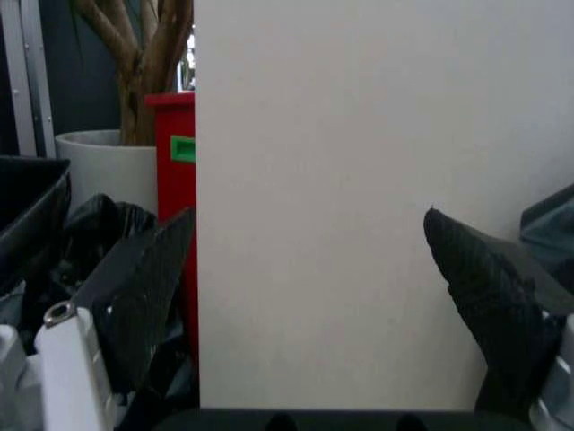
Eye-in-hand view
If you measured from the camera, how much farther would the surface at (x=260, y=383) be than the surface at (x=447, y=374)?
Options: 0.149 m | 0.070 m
0.070 m
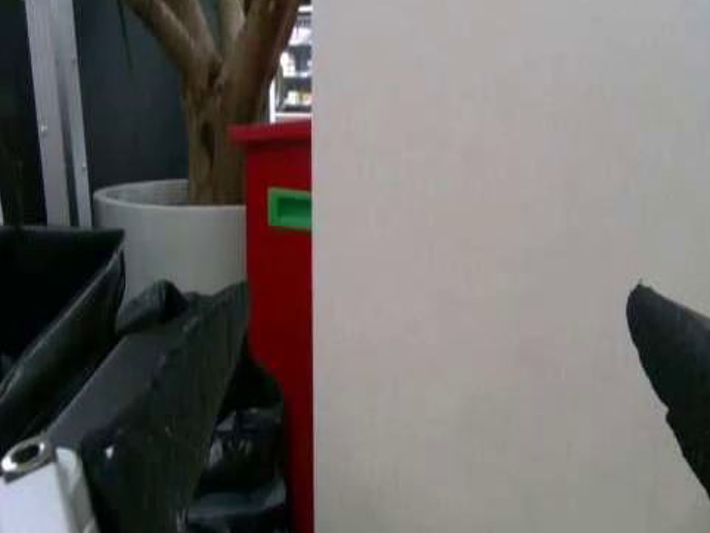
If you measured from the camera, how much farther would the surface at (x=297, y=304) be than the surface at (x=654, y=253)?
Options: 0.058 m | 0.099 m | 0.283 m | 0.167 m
0.283 m
